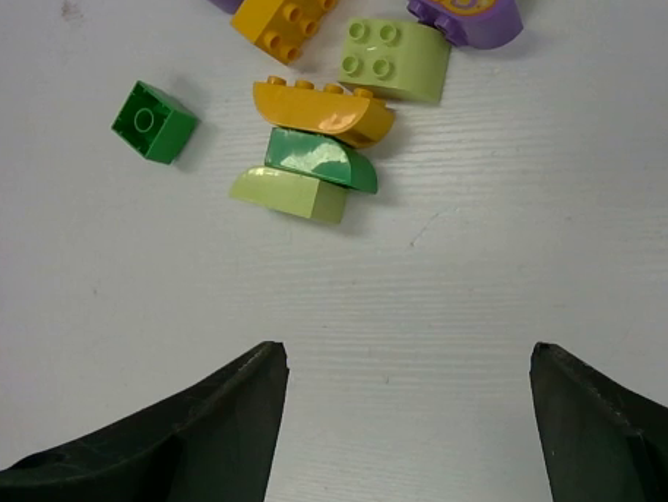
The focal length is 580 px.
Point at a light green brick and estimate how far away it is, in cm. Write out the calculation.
Location: (392, 57)
Opposite edges: (342, 51), (446, 66)
Size in the image = √((446 − 342)² + (66 − 51)²) = 105 px
Physical size ≈ 5.0 cm
Depth = focal length × physical size ÷ size in the image = 580 × 5.0 ÷ 105 = 27.6 cm
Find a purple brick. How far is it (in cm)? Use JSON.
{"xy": [474, 13], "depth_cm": 24.1}
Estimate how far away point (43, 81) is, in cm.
36.3
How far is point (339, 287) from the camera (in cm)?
29.4
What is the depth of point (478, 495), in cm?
27.0
